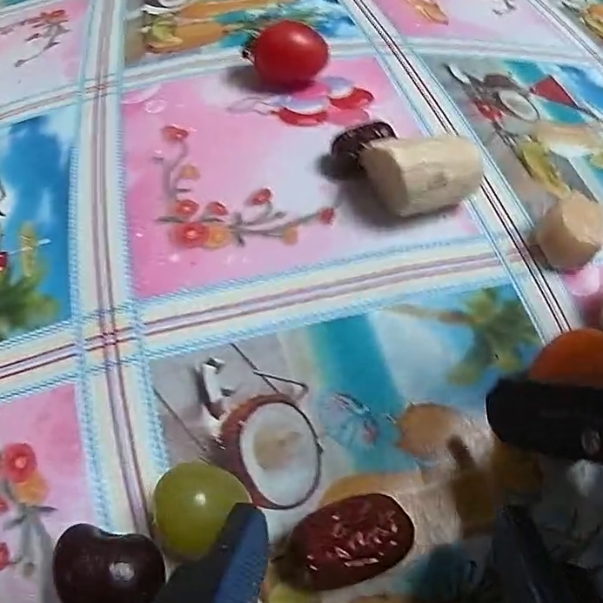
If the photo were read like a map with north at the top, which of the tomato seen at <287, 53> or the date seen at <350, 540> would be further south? the date
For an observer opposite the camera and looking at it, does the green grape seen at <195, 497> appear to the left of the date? no
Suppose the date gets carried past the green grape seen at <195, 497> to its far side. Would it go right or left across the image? left
